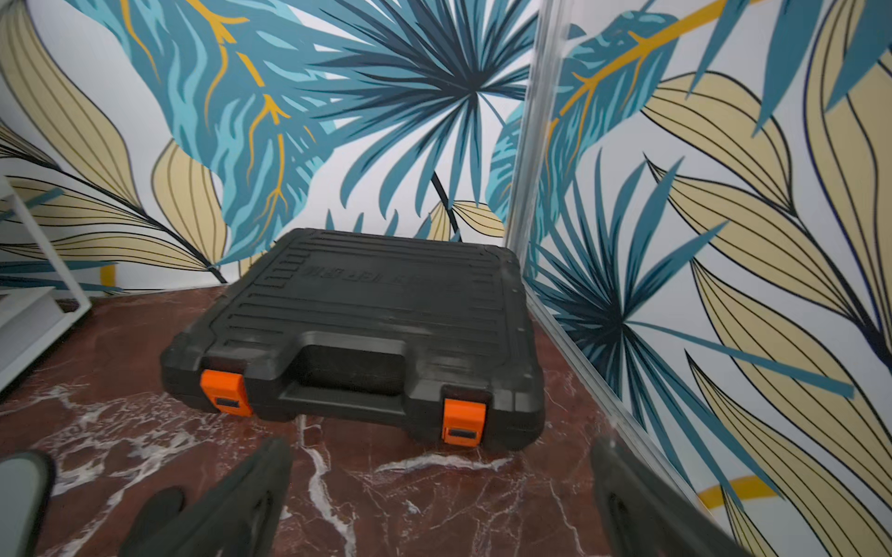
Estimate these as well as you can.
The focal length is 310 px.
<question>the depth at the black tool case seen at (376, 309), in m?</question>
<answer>About 0.354 metres.</answer>
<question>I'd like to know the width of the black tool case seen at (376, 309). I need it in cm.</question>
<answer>About 35.1 centimetres.</answer>
